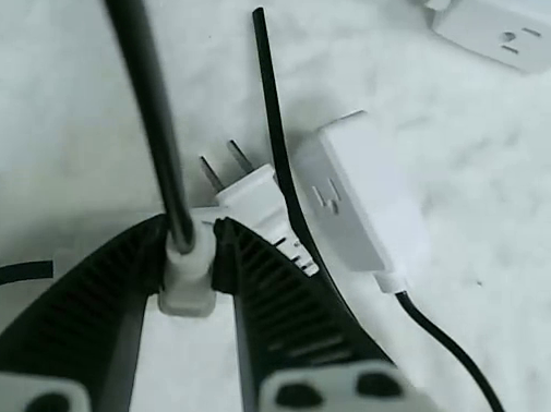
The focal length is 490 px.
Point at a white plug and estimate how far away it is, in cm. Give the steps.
Position in the image: (367, 209)
Edge pixels: (323, 127), (404, 283)
Apparent size = √((404 - 323)² + (283 - 127)²) = 176 px
Actual size ≈ 5.3 cm
Depth = focal length × actual size / apparent size = 490 × 5.3 / 176 = 14.8 cm
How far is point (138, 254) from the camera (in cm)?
11.5
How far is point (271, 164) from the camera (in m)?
0.177
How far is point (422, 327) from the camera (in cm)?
16.5
